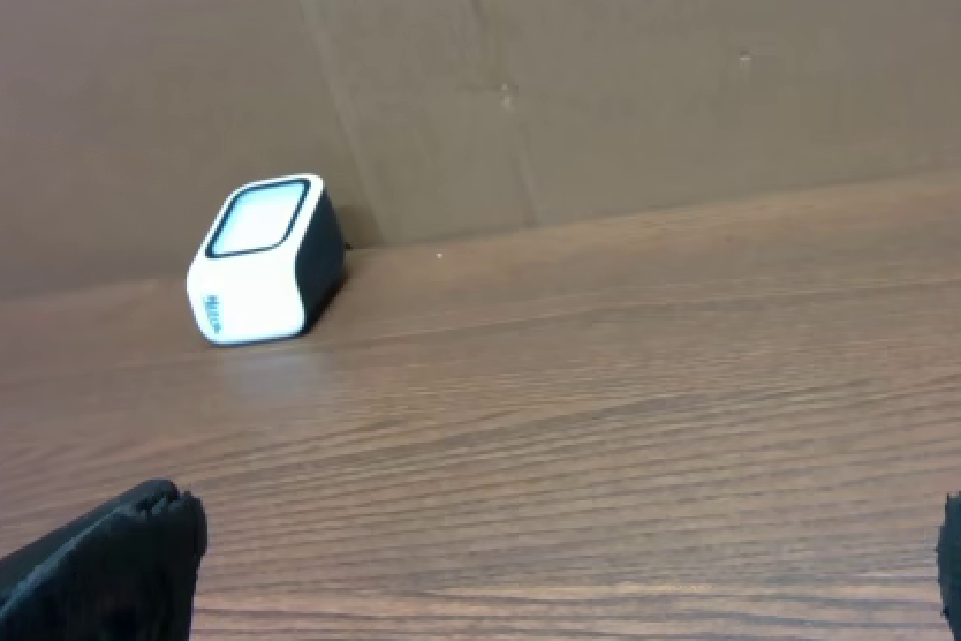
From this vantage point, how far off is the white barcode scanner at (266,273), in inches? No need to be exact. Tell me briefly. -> The z-distance from the camera to the white barcode scanner at (266,273) is 21 in.
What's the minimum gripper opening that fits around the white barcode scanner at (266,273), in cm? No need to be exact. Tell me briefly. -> The breadth of the white barcode scanner at (266,273) is about 12 cm.
